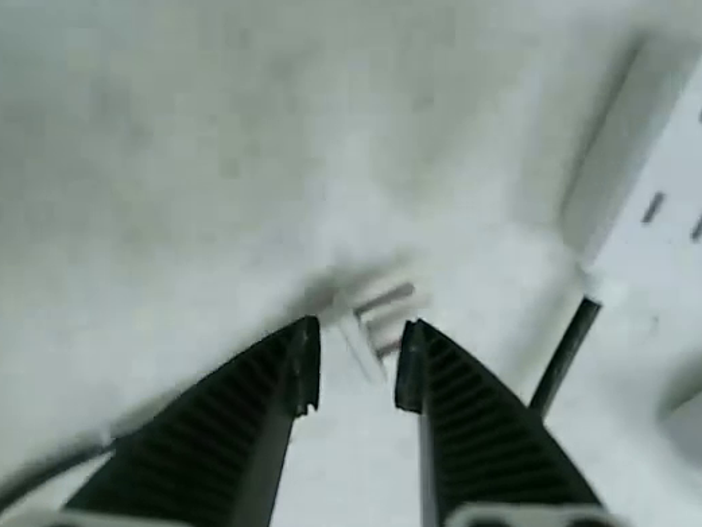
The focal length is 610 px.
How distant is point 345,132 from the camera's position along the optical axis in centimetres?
14.3

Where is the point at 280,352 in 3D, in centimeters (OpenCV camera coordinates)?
(-1.4, 1.7, 12.0)

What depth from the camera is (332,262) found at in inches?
6.07

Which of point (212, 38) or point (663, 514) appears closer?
point (212, 38)

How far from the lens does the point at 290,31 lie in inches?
5.26

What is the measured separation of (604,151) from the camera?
0.144 meters

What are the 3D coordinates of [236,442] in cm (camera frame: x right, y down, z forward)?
(-1.8, 2.8, 9.6)

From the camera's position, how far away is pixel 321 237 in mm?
151

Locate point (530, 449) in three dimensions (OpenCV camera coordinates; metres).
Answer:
(0.027, 0.028, 0.094)

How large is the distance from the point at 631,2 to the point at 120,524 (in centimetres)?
14.4

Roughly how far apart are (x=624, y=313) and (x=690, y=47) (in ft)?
0.232

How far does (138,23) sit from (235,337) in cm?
7.8

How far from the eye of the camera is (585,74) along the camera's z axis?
5.67 inches

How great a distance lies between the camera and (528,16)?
138 millimetres

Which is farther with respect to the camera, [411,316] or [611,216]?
[411,316]

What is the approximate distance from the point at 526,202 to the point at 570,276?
0.082 feet

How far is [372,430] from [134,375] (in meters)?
0.067

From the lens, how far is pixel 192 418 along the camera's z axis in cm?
10.0

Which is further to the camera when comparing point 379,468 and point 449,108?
point 379,468

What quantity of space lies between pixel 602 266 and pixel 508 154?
3.4 cm

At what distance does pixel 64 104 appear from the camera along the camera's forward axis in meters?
0.134

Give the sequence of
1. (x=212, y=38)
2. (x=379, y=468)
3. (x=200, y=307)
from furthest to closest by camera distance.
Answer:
(x=379, y=468)
(x=200, y=307)
(x=212, y=38)

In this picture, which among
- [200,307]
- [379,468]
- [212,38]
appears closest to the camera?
[212,38]
